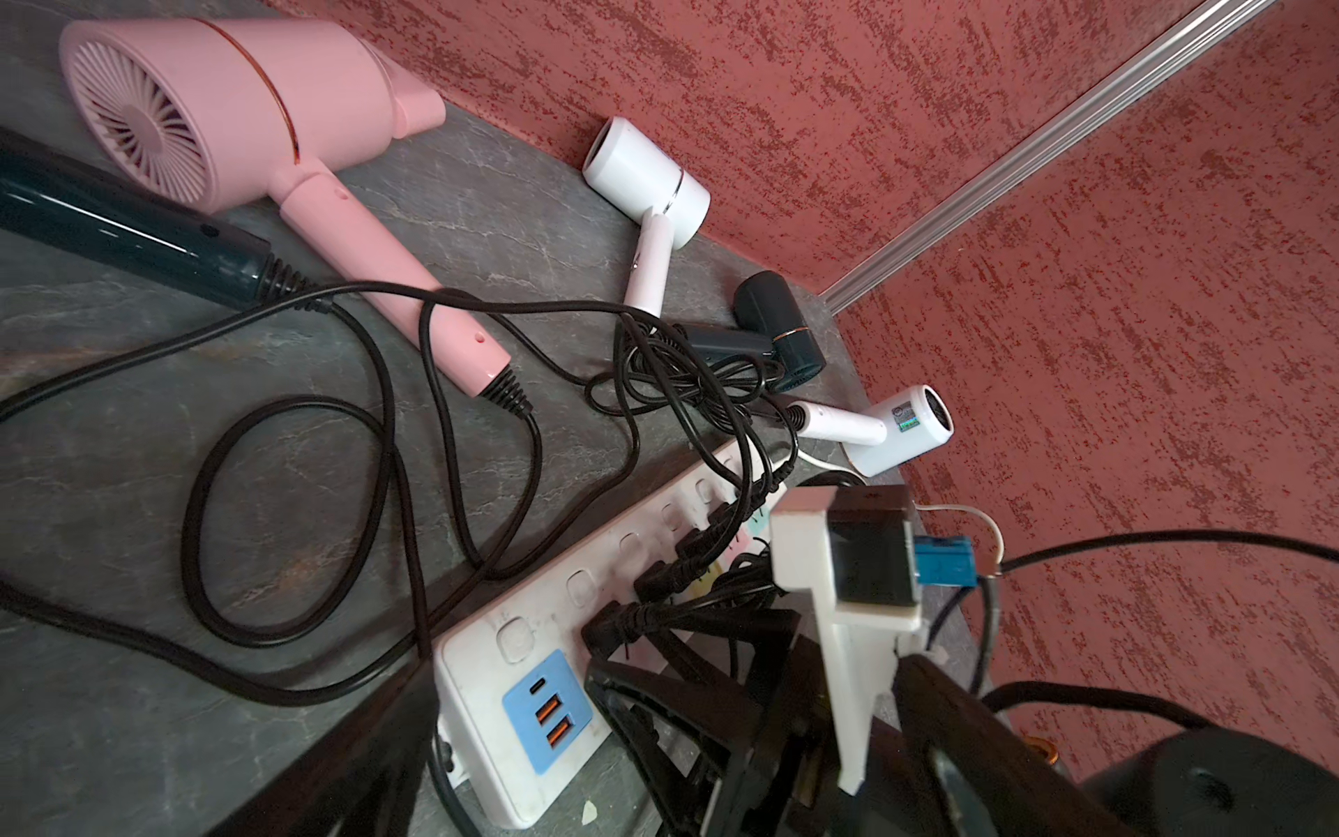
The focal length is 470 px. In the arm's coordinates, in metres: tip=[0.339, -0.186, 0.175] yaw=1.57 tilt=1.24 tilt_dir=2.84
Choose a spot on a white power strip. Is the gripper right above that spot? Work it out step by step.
White power strip: at (523, 727)
Where the gripper would land: (409, 745)
Gap right in the picture ~ 0.035 m
Gap up in the picture ~ 0.006 m
Picture right, in the arm's axes = (cos(yaw), sin(yaw)) = (cos(1.57), sin(1.57)) = (0.001, 1.000)
Picture up, in the arm's axes = (-sin(yaw), cos(yaw)) = (-1.000, 0.001)
Move = gap right * picture right + gap up * picture up = 0.035 * (0.001, 1.000) + 0.006 * (-1.000, 0.001) = (-0.006, 0.035) m
Goal = tip + move = (0.339, -0.186) + (-0.006, 0.035) = (0.333, -0.151) m
Distance to move = sqrt((-0.006)**2 + 0.035**2) = 0.036 m
Lined up (within 0.02 m)? 0.036 >= 0.02, so no
